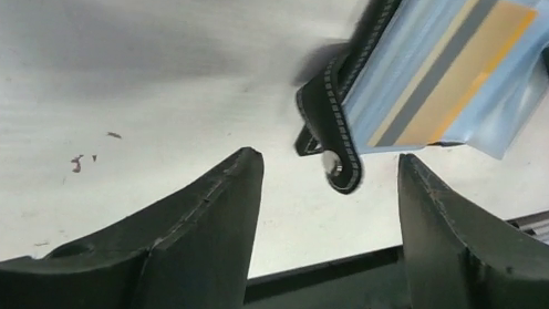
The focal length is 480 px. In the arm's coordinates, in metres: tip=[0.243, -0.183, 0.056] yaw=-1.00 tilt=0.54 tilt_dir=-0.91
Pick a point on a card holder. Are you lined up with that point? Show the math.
Card holder: at (324, 136)
Where the gripper would land: (265, 69)
Gap right in the picture ≈ 0.011 m
Gap up in the picture ≈ -0.019 m
Picture right, in the arm's axes = (cos(yaw), sin(yaw)) = (cos(-1.00), sin(-1.00)) = (0.540, -0.841)
Picture up, in the arm's axes = (-sin(yaw), cos(yaw)) = (0.841, 0.540)
Move = gap right × picture right + gap up × picture up = 0.011 × (0.540, -0.841) + (-0.019) × (0.841, 0.540) = (-0.010, -0.020) m
Goal = tip + move = (0.243, -0.183) + (-0.010, -0.020) = (0.233, -0.203) m
Length of the move = √((-0.010)² + (-0.020)²) = 0.022 m
Lined up (within 0.02 m)? 0.022 ≥ 0.02, so no
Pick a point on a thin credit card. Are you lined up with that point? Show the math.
Thin credit card: at (491, 22)
Where the gripper would land: (265, 69)
Gap right in the picture ≈ 0.099 m
Gap up in the picture ≈ -0.007 m (as if seen from straight overhead; perspective puts the point's pixel above the landing spot)
Picture right, in the arm's axes = (cos(yaw), sin(yaw)) = (cos(-1.00), sin(-1.00)) = (0.540, -0.841)
Picture up, in the arm's axes = (-sin(yaw), cos(yaw)) = (0.841, 0.540)
Move = gap right × picture right + gap up × picture up = 0.099 × (0.540, -0.841) + (-0.007) × (0.841, 0.540) = (0.048, -0.087) m
Goal = tip + move = (0.243, -0.183) + (0.048, -0.087) = (0.291, -0.270) m
Length of the move = √(0.048² + (-0.087)²) = 0.099 m
Lined up (within 0.02 m)? 0.099 ≥ 0.02, so no
